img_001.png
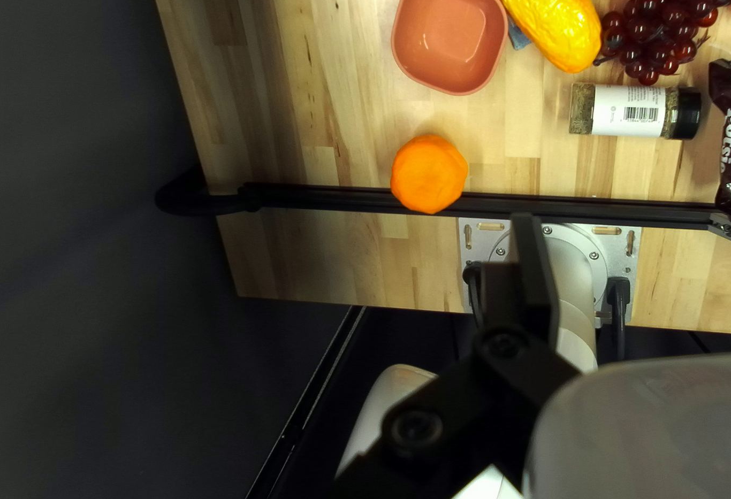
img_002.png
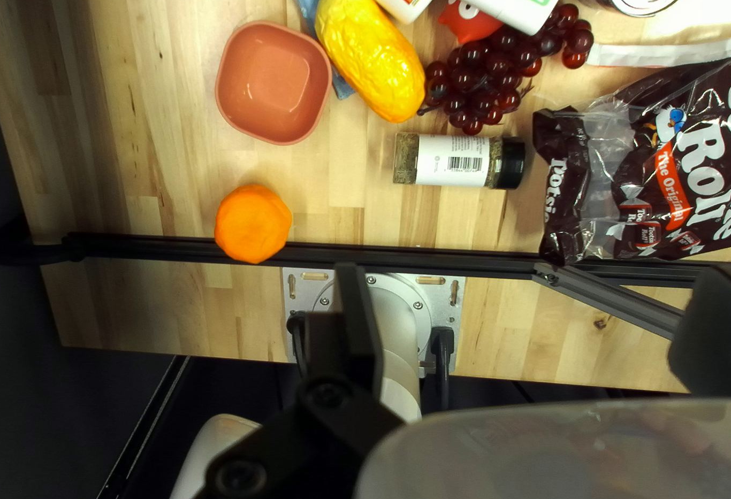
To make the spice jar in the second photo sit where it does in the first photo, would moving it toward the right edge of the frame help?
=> yes
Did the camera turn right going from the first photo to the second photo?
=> yes
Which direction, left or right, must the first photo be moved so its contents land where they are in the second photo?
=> left
